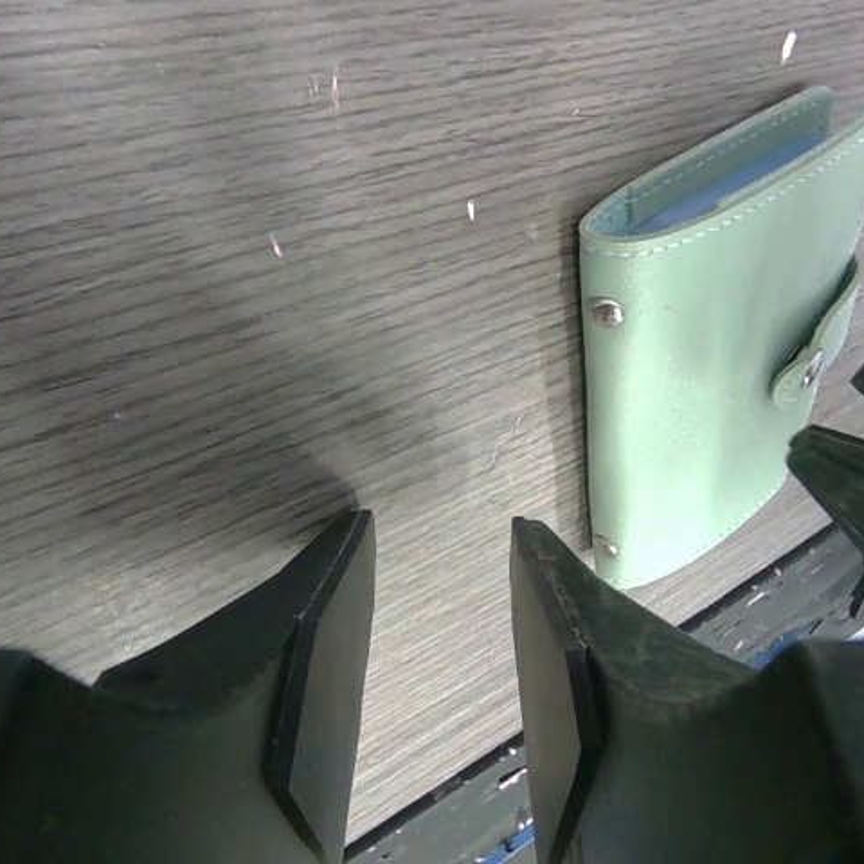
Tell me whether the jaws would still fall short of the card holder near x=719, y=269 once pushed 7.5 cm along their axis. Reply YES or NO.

NO.

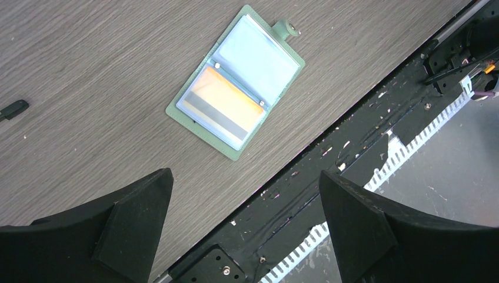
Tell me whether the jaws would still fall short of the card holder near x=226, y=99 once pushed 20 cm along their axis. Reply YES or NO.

NO.

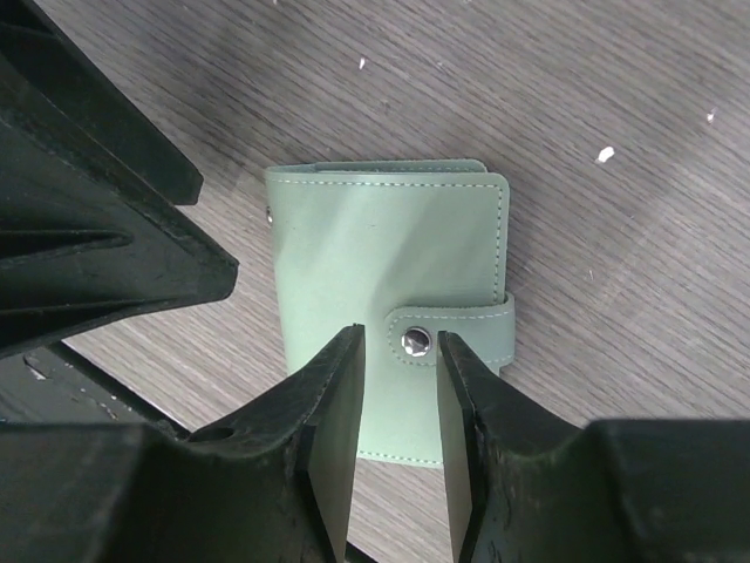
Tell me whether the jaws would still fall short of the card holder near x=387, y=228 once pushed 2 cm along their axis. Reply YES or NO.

YES.

